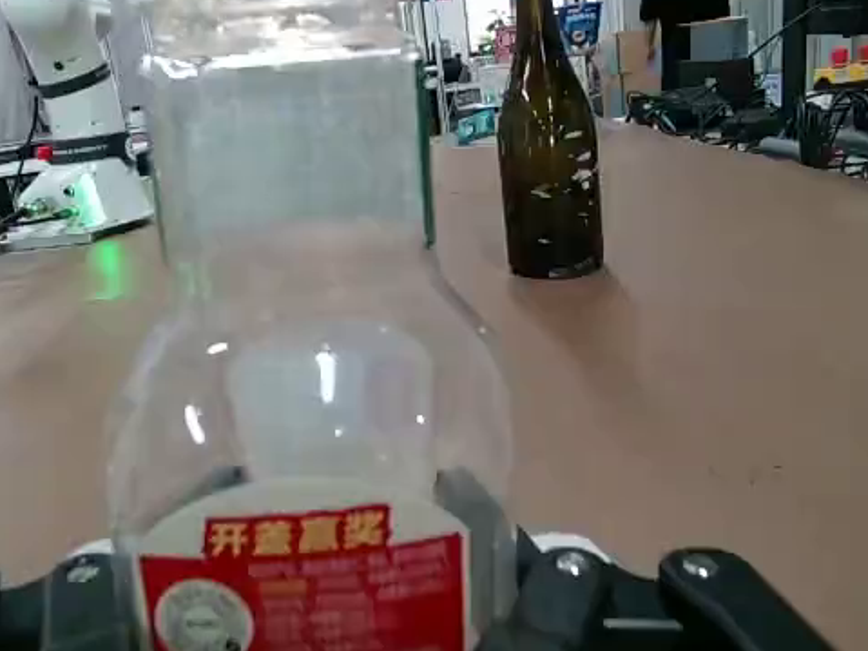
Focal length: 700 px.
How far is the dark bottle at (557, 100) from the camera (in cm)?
59.3
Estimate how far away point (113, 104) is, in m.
1.082
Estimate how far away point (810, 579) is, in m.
0.255
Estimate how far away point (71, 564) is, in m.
0.112
